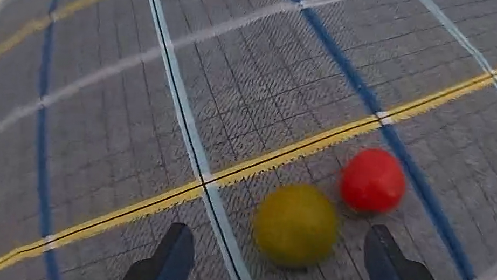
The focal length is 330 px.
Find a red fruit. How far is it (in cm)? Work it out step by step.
Pixel: (373, 180)
Edges: (372, 149), (372, 211)
Apparent span = 211 - 149 = 62 px
True span ≈ 2.9 cm
Distance = focal length * true span / apparent span = 330 * 2.9 / 62 = 15.4 cm
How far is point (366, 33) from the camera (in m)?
0.216
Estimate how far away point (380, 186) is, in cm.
14.1
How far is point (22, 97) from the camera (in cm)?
20.3
